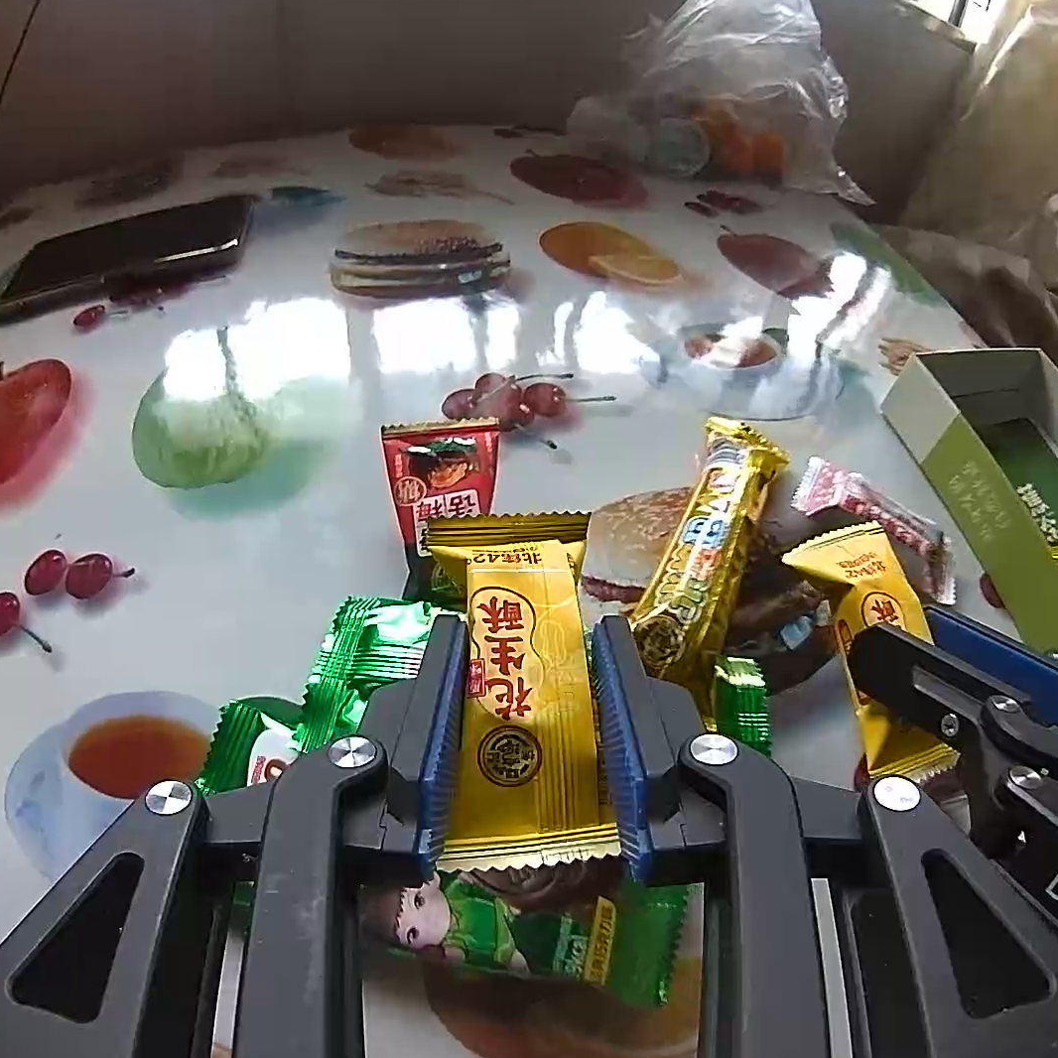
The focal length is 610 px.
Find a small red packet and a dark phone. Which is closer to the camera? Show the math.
Small red packet: at (437, 465), depth ≈ 19.1 cm
Dark phone: at (178, 242), depth ≈ 28.0 cm
Compare the depths: 19.1 < 28.0
Answer: small red packet
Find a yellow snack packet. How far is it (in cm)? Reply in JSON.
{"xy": [530, 802], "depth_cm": 10.2}
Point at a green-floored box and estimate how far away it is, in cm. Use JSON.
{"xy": [1004, 439], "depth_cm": 26.2}
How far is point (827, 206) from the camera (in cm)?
42.8
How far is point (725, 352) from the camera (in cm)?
27.5
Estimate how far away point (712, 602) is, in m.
0.15
